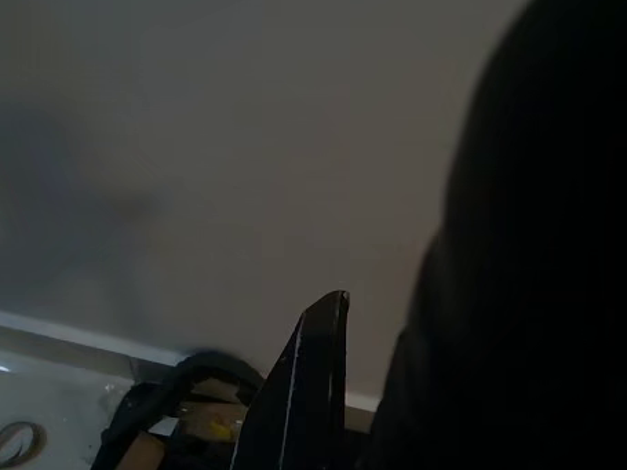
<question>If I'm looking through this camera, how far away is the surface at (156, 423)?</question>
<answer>Approximately 57.1cm.</answer>
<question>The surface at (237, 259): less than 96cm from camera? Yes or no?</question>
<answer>Yes.</answer>
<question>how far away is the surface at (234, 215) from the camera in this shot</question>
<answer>Approximately 36.2cm.</answer>
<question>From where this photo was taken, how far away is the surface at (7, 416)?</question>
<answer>Approximately 57.2cm.</answer>
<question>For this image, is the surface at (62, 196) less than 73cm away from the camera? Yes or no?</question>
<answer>Yes.</answer>
